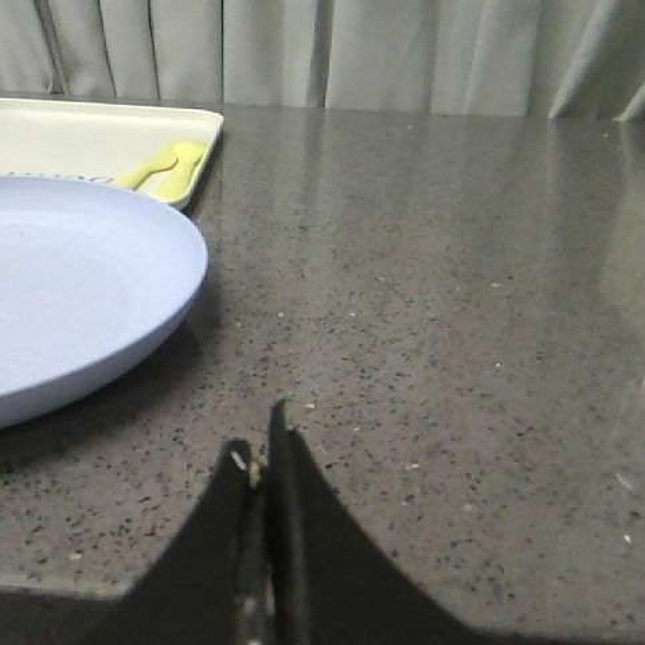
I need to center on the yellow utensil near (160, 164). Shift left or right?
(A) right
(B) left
B
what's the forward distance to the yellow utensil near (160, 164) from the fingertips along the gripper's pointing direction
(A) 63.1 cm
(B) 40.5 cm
B
